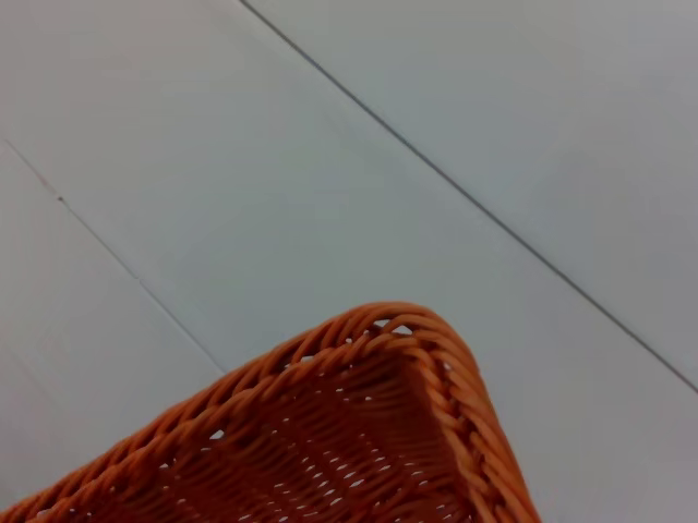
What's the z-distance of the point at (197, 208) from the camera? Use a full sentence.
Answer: The camera is separated from the point at (197, 208) by 52.8 cm.
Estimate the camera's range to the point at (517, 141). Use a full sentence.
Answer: The estimated depth of the point at (517, 141) from the camera is 47.6 cm.
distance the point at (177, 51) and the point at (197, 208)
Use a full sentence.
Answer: The Euclidean distance from the point at (177, 51) to the point at (197, 208) measures 13.3 cm.
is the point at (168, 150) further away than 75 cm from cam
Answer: No.
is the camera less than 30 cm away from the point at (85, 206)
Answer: No.
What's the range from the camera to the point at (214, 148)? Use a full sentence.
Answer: Seen from the camera, the point at (214, 148) lies at a depth of 52.8 cm.
